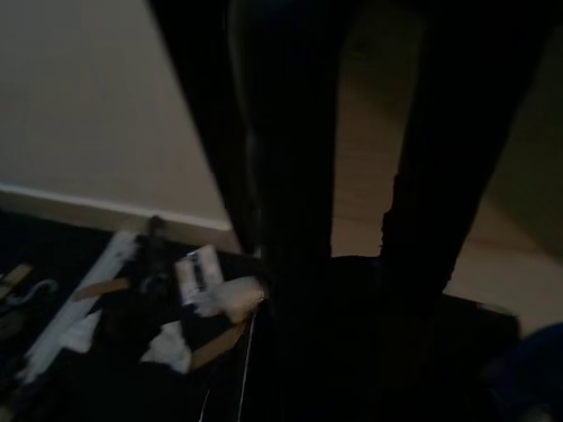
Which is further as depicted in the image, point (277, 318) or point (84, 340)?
point (84, 340)

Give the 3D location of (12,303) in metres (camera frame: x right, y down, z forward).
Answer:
(-0.604, 0.209, 1.030)

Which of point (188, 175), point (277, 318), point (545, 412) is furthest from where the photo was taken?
point (188, 175)

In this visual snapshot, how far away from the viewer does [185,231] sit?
1.03m

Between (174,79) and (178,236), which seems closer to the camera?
(174,79)

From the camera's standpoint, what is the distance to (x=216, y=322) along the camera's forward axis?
91.0 cm

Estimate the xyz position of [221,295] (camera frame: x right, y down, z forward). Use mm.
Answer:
(-120, 171, 908)

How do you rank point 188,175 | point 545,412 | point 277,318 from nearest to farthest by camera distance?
point 277,318
point 545,412
point 188,175

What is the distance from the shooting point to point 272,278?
0.06 meters

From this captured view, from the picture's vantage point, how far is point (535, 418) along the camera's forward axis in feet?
2.08

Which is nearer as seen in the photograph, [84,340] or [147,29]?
[147,29]

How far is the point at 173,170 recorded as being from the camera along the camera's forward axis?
2.972ft

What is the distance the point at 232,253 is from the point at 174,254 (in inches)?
5.27

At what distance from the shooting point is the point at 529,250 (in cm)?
90.8

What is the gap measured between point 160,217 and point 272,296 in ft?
3.28

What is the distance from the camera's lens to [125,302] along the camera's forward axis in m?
0.98

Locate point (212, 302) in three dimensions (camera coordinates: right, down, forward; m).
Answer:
(-0.139, 0.186, 0.919)

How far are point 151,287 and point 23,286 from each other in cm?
32.7

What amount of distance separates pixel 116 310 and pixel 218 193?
0.34m

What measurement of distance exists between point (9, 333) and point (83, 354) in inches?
7.19

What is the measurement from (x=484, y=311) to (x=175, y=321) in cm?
60.4

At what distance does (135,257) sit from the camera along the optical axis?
3.490 ft

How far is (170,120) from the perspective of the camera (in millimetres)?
811
